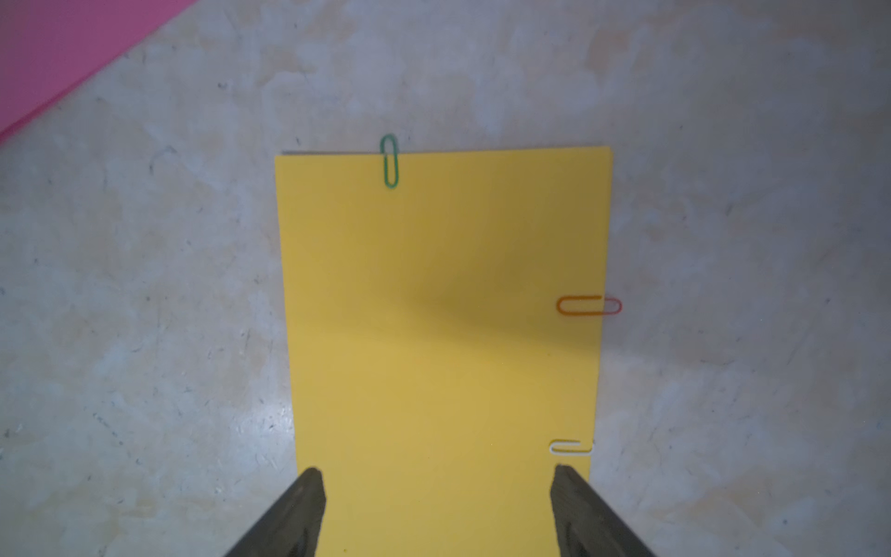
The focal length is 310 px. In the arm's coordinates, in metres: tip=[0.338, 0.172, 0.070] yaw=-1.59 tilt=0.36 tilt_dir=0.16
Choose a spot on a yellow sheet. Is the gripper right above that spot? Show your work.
Yellow sheet: pixel (443, 370)
Spot straight below the gripper: (450, 395)
Gap right in the image: about -0.002 m
Gap up in the image: about 0.011 m
Image right, in the arm's axes = (cos(yaw), sin(yaw)) = (cos(-1.59), sin(-1.59)) = (-0.019, -1.000)
Image up, in the arm's axes = (-sin(yaw), cos(yaw)) = (1.000, -0.019)
Move = gap right * image right + gap up * image up = -0.002 * (-0.019, -1.000) + 0.011 * (1.000, -0.019) = (0.011, 0.002) m
Target = tip + move = (0.338, 0.172) + (0.011, 0.002) = (0.349, 0.174) m
Distance to move = sqrt(0.011^2 + 0.002^2) = 0.011 m
Lined up (within 0.02 m)? 0.011 < 0.02, so yes
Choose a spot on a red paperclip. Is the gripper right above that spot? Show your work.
Red paperclip: pixel (567, 298)
Spot straight below the gripper: (450, 395)
Gap right in the image: about 0.053 m
Gap up in the image: about 0.044 m
Image right, in the arm's axes = (cos(yaw), sin(yaw)) = (cos(-1.59), sin(-1.59)) = (-0.019, -1.000)
Image up, in the arm's axes = (-sin(yaw), cos(yaw)) = (1.000, -0.019)
Move = gap right * image right + gap up * image up = 0.053 * (-0.019, -1.000) + 0.044 * (1.000, -0.019) = (0.043, -0.054) m
Target = tip + move = (0.338, 0.172) + (0.043, -0.054) = (0.381, 0.118) m
Distance to move = sqrt(0.043^2 + (-0.054)^2) = 0.069 m
Lined up (within 0.02 m)? 0.069 >= 0.02, so no
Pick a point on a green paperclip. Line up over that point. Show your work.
Green paperclip: pixel (388, 136)
Spot straight below the gripper: (450, 395)
Gap right in the image: about -0.027 m
Gap up in the image: about 0.109 m
Image right, in the arm's axes = (cos(yaw), sin(yaw)) = (cos(-1.59), sin(-1.59)) = (-0.019, -1.000)
Image up, in the arm's axes = (-sin(yaw), cos(yaw)) = (1.000, -0.019)
Move = gap right * image right + gap up * image up = -0.027 * (-0.019, -1.000) + 0.109 * (1.000, -0.019) = (0.110, 0.025) m
Target = tip + move = (0.338, 0.172) + (0.110, 0.025) = (0.448, 0.197) m
Distance to move = sqrt(0.110^2 + 0.025^2) = 0.113 m
Lined up to begin with (within 0.02 m)? 0.113 >= 0.02, so no
